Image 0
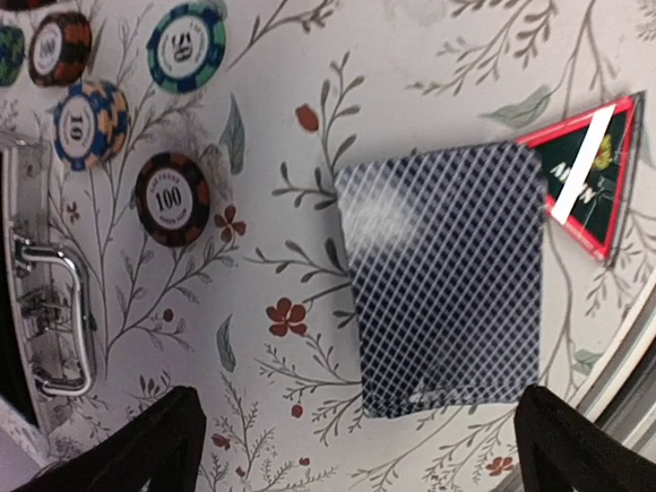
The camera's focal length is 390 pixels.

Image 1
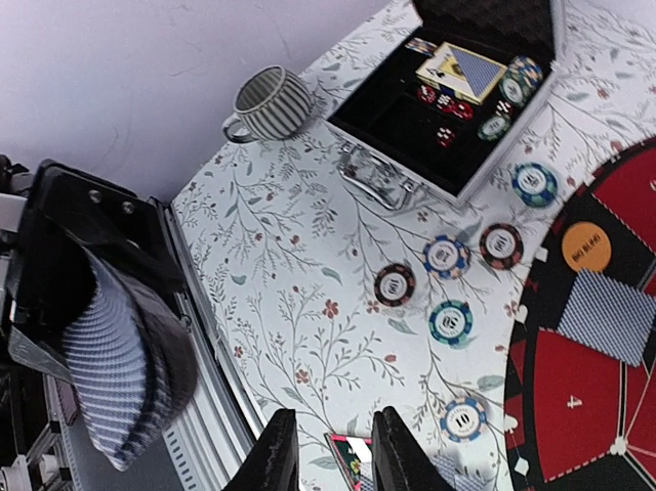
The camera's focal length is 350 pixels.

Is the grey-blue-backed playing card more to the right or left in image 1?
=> Right
